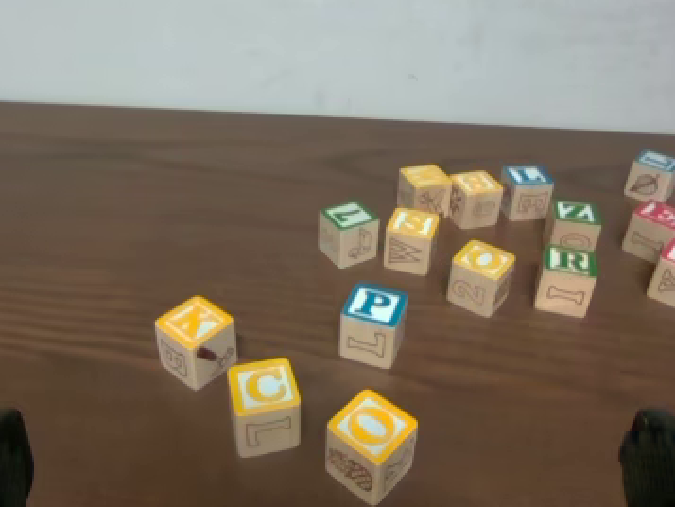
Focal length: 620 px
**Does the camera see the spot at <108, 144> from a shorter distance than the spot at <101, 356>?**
no

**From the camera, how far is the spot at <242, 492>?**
271 millimetres

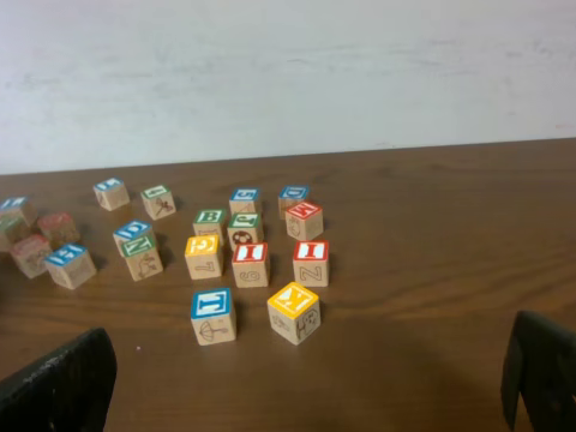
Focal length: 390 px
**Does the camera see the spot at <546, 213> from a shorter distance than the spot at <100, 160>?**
yes

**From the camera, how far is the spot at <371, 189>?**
509 millimetres

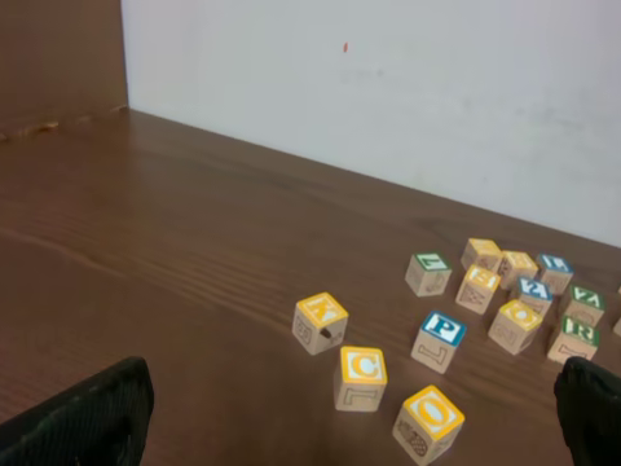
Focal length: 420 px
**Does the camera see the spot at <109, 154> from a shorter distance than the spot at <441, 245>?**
no

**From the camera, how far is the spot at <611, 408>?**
71 millimetres

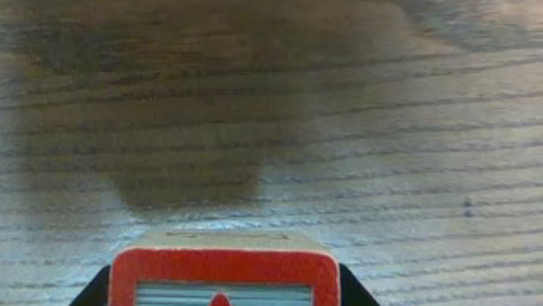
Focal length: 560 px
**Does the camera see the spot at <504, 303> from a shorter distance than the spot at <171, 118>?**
no

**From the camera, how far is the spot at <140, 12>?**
111 millimetres

